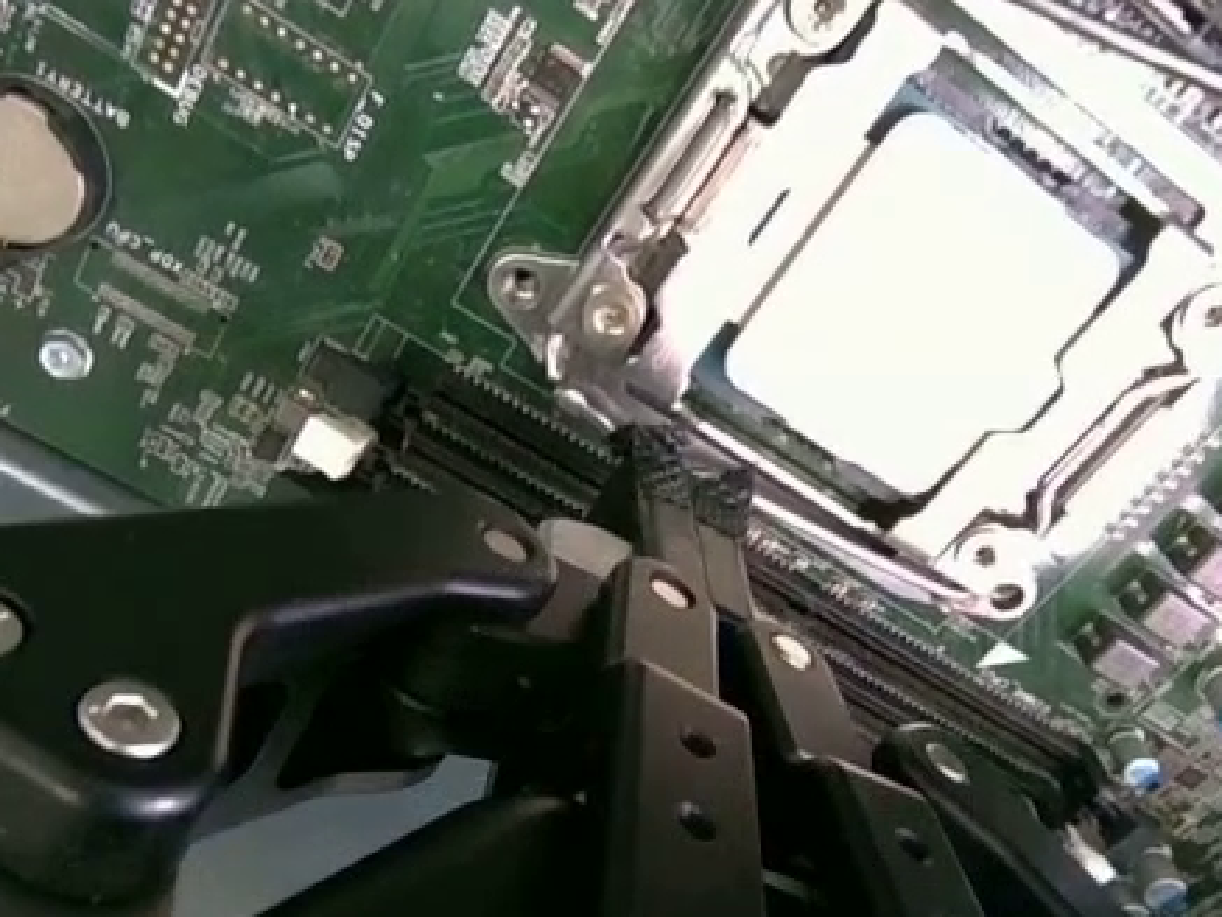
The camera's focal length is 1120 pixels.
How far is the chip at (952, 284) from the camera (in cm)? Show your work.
True size: about 4.4 cm
Edges: (830, 452), (1030, 179)
Apparent size = sqrt((1030 - 830)^2 + (452 - 179)^2) = 338 px
Depth = focal length * true size / apparent size = 1120 * 4.4 / 338 = 14.6 cm
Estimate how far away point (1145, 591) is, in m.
0.179
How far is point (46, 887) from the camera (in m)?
0.070
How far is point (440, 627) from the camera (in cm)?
10.5
